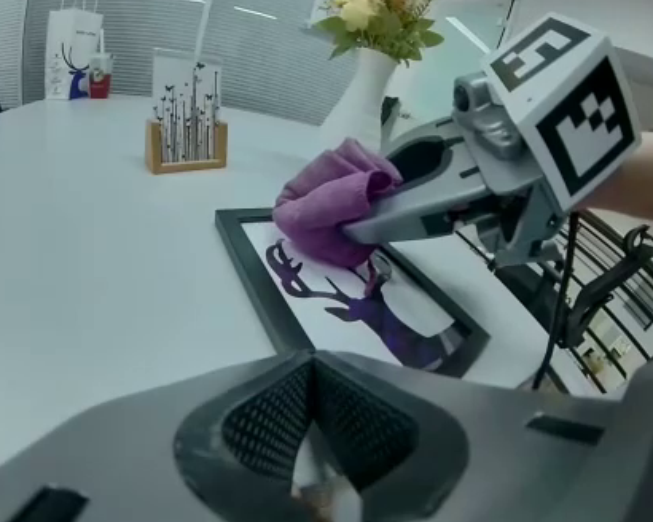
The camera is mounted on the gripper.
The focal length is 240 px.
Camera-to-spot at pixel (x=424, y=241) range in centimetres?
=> 31.1 centimeters.
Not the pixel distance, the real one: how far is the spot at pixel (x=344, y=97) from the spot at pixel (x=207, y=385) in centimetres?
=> 35.1 centimeters.
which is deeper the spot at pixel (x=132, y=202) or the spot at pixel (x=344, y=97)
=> The spot at pixel (x=344, y=97).
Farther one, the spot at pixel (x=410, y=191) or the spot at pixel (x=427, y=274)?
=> The spot at pixel (x=427, y=274).
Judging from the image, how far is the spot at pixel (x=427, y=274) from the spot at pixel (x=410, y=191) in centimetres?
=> 12.7 centimeters.
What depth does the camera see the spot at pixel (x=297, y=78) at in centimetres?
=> 113.3 centimeters.
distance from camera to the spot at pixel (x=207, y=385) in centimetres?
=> 7.1 centimeters.
